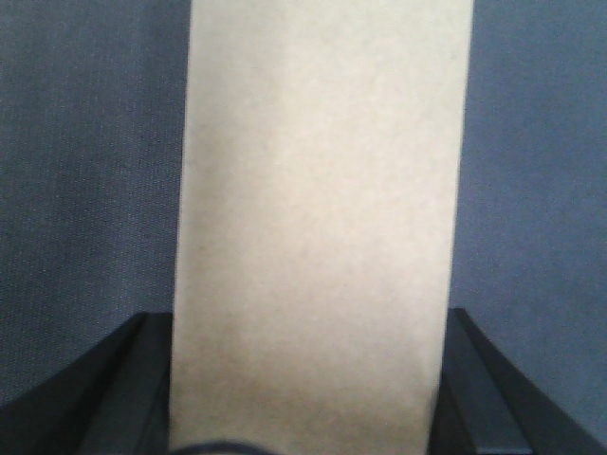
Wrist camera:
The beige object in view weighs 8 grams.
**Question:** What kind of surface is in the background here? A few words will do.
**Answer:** Dark blue-grey, fabric-like surface

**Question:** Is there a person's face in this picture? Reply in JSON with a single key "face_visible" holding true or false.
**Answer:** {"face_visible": false}

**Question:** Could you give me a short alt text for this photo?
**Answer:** Beige rectangular object on dark blue-grey cloth

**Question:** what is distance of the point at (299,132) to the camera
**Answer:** roughly 0.084 metres

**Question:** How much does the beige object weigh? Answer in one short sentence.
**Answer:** The beige object weighs 8 grams.

